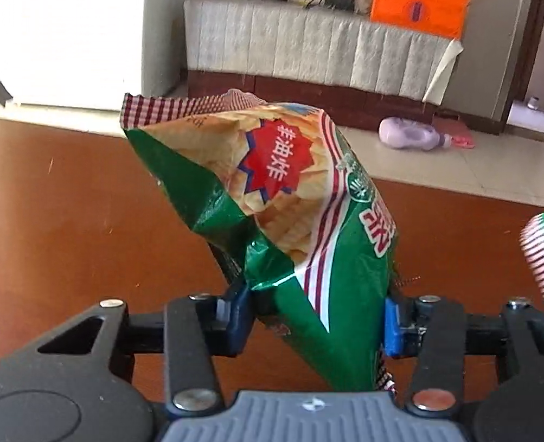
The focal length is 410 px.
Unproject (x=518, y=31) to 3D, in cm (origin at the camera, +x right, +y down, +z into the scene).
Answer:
(129.5, -98.6, 166.7)

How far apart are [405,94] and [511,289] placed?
1.54m

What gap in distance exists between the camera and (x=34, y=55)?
1.54 meters

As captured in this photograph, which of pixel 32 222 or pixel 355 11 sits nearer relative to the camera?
pixel 32 222

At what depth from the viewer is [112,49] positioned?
1.49 meters

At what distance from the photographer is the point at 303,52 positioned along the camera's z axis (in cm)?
161.0

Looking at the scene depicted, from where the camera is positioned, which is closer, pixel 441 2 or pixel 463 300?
pixel 463 300

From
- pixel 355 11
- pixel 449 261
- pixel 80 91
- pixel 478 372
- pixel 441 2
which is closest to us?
pixel 478 372

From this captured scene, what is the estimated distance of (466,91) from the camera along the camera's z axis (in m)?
1.92

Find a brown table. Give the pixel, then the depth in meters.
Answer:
(18,224), 0.286 meters

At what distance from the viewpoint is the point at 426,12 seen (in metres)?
1.42

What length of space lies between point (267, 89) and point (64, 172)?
58.94 inches

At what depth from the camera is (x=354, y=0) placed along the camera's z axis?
1.77m

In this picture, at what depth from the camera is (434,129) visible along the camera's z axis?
1628mm

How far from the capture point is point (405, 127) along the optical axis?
5.285ft

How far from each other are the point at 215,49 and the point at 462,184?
119.2 centimetres

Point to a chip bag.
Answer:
(285, 213)

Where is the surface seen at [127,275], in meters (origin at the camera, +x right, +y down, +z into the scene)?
(-0.099, 0.038, 0.261)

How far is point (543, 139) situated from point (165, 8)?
2303 millimetres
